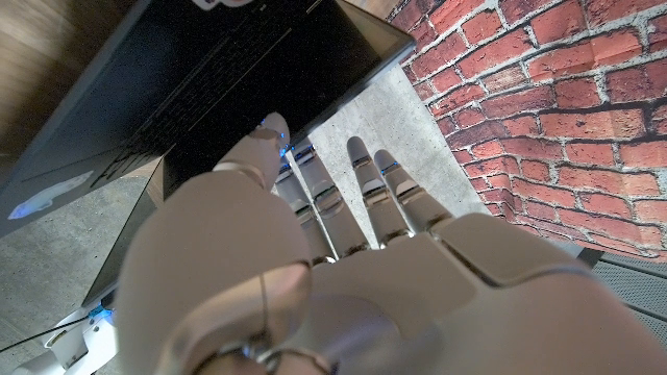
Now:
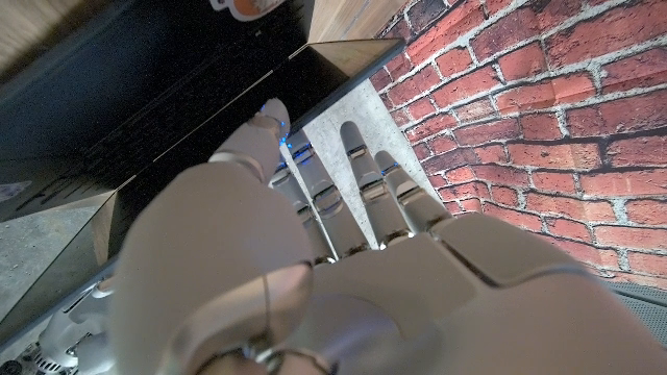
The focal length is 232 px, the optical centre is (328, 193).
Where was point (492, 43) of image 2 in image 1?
[524, 2]
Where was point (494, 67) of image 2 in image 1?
[526, 29]
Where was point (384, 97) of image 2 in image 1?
[407, 70]
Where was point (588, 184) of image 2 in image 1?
[629, 155]
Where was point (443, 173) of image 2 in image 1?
[469, 148]
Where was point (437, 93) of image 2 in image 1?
[463, 62]
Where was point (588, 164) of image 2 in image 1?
[629, 132]
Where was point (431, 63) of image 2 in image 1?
[457, 29]
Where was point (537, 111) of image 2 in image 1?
[573, 76]
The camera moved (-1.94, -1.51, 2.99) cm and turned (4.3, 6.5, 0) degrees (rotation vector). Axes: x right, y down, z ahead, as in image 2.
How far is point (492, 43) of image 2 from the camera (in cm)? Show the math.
Same point in image 1: (524, 2)
Lens distortion: small, but non-square pixels can throw off triangulation
Depth: about 51.2 cm
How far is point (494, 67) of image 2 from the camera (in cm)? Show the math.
Same point in image 1: (526, 29)
Lens distortion: small, but non-square pixels can throw off triangulation
Depth: about 53.8 cm
